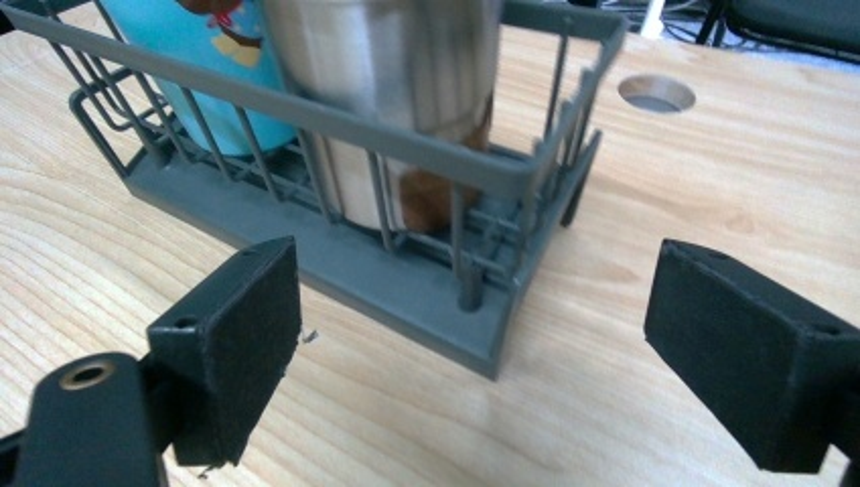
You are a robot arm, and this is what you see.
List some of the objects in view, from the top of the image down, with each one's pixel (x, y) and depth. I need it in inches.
light blue cup: [226, 37]; 6.1 in
stainless steel cup: [428, 67]; 4.5 in
gray wire basket: [457, 293]; 6.9 in

